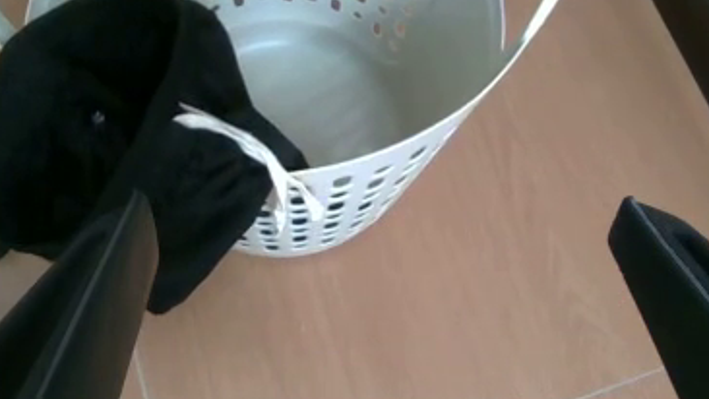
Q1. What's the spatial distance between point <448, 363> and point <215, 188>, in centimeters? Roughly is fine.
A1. 42 centimeters

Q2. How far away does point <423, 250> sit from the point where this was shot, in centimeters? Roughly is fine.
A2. 77 centimeters

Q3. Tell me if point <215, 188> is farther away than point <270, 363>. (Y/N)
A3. N

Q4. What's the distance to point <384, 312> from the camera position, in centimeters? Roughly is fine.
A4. 74 centimeters

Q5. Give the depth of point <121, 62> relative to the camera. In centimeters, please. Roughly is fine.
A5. 48 centimeters

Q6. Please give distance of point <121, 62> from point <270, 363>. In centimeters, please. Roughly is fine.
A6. 38 centimeters

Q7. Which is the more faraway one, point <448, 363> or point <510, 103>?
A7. point <510, 103>

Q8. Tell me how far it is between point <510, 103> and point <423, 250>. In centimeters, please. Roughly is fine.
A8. 24 centimeters

